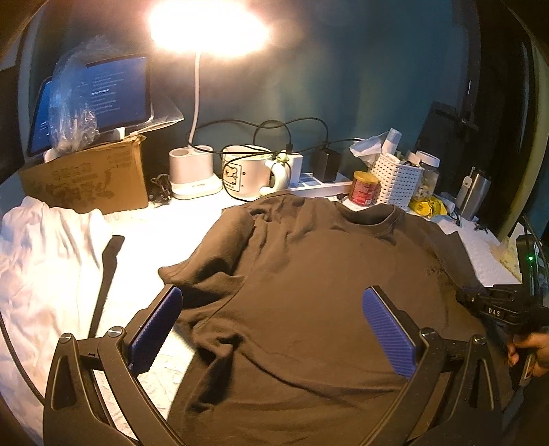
Locate the brown T-shirt with one point.
Answer:
<308, 292>
What's the camera depth reading for the point at <292, 70> (centimeters)? No need to be exact.
Answer:
30 cm
